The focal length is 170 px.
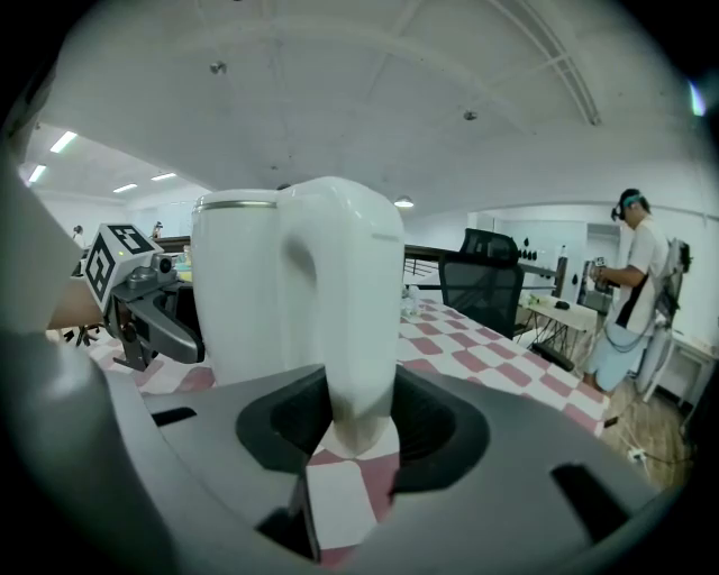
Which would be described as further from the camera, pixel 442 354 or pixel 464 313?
pixel 464 313

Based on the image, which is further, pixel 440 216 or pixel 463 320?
pixel 440 216

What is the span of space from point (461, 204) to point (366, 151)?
2590mm

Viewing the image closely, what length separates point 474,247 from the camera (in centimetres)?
75.4

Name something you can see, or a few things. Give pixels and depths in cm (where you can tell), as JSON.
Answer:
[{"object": "person", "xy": [635, 292]}, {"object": "office chair", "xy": [484, 280], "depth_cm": 75.7}]

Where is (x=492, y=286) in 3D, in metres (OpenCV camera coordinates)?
(0.677, 0.014, 0.748)

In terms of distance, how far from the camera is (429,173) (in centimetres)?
403.2

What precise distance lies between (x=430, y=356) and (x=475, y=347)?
0.155 metres

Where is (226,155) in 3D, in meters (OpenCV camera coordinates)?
(-2.896, -2.763, 2.519)

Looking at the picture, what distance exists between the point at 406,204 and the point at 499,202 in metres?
2.173

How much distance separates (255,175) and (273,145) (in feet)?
5.011

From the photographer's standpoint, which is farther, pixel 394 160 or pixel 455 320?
pixel 394 160

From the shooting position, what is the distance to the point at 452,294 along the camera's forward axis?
29.92 inches

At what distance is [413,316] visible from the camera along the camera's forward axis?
59.4cm

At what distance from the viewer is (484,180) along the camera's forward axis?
275.7 centimetres

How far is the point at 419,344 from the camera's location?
41.1 cm

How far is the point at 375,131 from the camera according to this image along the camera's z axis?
8.959 feet

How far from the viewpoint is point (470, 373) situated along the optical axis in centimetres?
29.5
